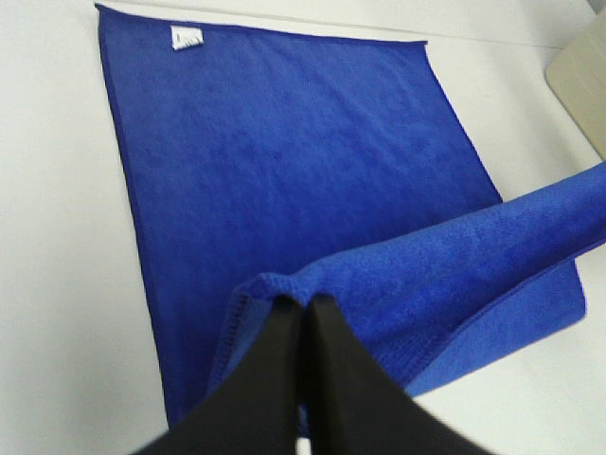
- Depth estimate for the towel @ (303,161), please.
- approximately 39 centimetres
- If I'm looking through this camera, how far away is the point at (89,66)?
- approximately 36 centimetres
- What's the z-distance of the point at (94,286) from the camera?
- approximately 29 centimetres
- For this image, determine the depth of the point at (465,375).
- approximately 36 centimetres
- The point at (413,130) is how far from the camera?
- approximately 46 centimetres
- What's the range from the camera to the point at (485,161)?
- approximately 49 centimetres
